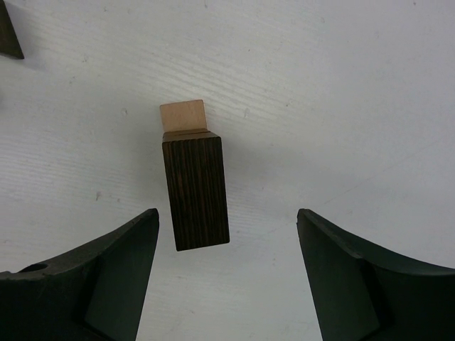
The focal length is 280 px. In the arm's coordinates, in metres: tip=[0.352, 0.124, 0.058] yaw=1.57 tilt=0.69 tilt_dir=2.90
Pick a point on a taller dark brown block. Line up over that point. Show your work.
Taller dark brown block: at (192, 152)
Spot straight below the gripper: (230, 207)
Offset right in the picture ≈ -0.019 m
Offset up in the picture ≈ 0.031 m
Picture right, in the arm's axes = (cos(yaw), sin(yaw)) = (cos(1.57), sin(1.57)) = (0.001, 1.000)
Picture up, in the arm's axes = (-sin(yaw), cos(yaw)) = (-1.000, 0.001)
Move = offset right × picture right + offset up × picture up = -0.019 × (0.001, 1.000) + 0.031 × (-1.000, 0.001) = (-0.031, -0.019) m
New position = tip + move = (0.352, 0.124) + (-0.031, -0.019) = (0.321, 0.105) m
Distance to move = √((-0.031)² + (-0.019)²) = 0.036 m
Lined up before the move (within 0.02 m)? 0.036 ≥ 0.02, so no
